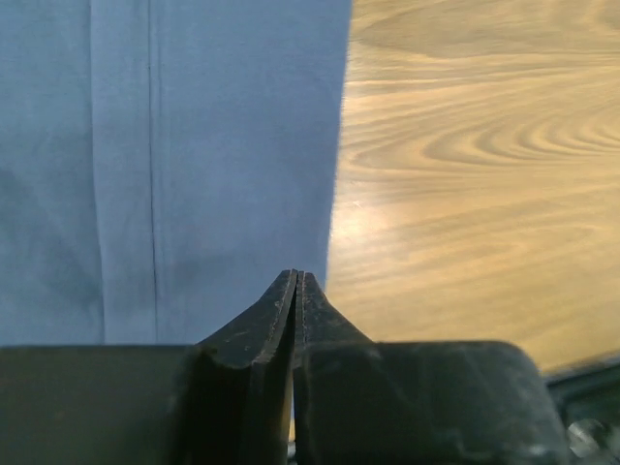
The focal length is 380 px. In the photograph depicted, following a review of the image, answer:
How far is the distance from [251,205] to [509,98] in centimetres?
17.0

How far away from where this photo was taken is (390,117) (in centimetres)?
21.7

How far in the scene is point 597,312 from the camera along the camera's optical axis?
0.295 meters

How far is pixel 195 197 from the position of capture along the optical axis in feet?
0.668

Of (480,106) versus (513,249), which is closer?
(480,106)

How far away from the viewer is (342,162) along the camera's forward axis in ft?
0.714

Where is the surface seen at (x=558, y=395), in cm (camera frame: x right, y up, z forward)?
(20.0, -12.8, 30.5)

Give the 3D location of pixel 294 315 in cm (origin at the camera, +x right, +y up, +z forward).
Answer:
(-0.5, -2.1, 10.3)

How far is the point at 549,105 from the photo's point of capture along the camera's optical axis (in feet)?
0.782

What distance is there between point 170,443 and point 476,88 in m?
0.247

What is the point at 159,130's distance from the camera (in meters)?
0.191

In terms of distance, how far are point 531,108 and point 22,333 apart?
32.4 cm

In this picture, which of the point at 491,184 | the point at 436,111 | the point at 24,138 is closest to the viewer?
the point at 24,138

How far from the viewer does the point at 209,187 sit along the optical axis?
8.03 inches

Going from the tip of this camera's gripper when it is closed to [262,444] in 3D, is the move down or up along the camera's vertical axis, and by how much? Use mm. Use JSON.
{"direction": "down", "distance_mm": 20}

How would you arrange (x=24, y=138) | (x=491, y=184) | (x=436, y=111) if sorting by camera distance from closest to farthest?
(x=24, y=138), (x=436, y=111), (x=491, y=184)

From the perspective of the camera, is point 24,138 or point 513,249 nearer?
point 24,138

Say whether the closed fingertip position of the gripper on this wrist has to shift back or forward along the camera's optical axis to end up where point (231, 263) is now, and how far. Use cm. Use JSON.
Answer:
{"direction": "forward", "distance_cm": 6.8}

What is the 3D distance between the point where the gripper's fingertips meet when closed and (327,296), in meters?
0.092

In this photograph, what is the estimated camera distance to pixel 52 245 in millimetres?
194

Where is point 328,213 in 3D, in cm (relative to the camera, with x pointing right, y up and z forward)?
(0.9, 1.4, 22.4)

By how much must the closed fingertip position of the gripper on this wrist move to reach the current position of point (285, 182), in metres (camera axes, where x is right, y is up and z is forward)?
(-0.010, 0.047, 0.063)

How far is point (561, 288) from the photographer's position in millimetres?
280

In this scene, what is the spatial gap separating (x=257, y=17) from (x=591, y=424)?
1.316 ft

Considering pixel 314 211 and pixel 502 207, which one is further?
pixel 502 207

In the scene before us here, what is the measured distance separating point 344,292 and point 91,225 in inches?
5.81
